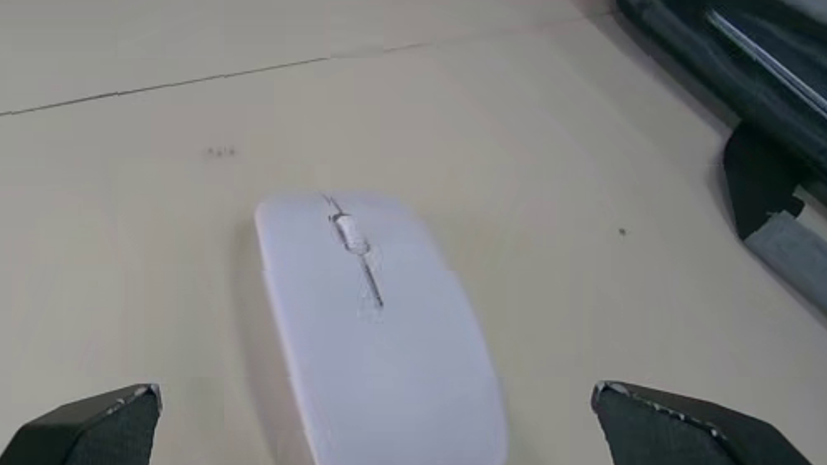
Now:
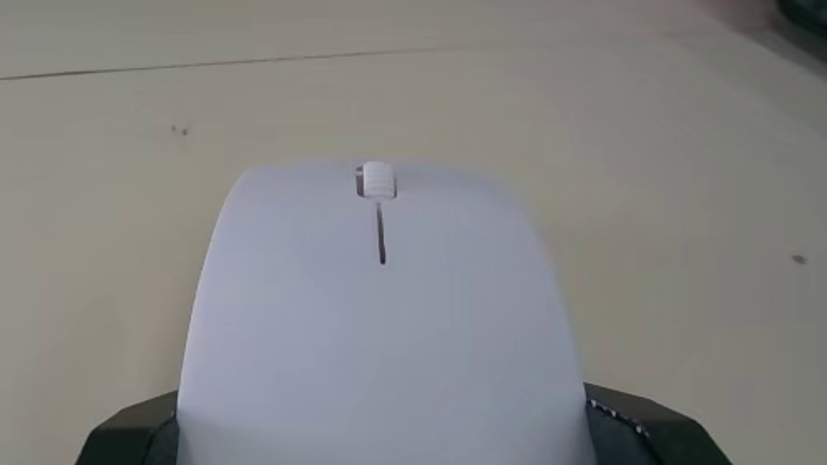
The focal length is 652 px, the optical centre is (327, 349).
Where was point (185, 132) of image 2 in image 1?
[189, 153]
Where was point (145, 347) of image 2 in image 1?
[233, 359]
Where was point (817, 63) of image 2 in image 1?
[641, 56]
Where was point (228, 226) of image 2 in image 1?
[288, 283]
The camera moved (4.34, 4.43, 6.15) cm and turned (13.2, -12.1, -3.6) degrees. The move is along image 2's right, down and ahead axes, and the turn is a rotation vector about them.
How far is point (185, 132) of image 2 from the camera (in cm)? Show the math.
Match in image 1: (189, 153)
Lens distortion: small
Corrected for the turn = (189, 153) rotated by (-13.2, 12.1, 3.6) degrees = (339, 308)
Shift in y = 308 - 132 = 176 px
Pixels from centre = 308 - 349 = -41 px
Depth = (focal length * move down - pixels from centre * move ahead) / shift = (652 * 4.43 - (-41) * 6.15) / 176 = (2888.36 - (-252.15)) / 176 = 3140.51 / 176 = 17.8 cm
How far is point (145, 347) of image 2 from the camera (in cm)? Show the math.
Match in image 1: (233, 359)
Lens distortion: small
Corrected for the turn = (233, 359) rotated by (-13.2, 12.1, 3.6) degrees = (366, 511)
Shift in x = 366 - 145 = 221 px
Pixels from centre = 366 - 327 = 39 px
Depth = (focal length * move right - pixels from centre * move ahead) / shift = (652 * 4.34 - 39 * 6.15) / 221 = (2829.68 - 239.85) / 221 = 2589.83 / 221 = 11.7 cm
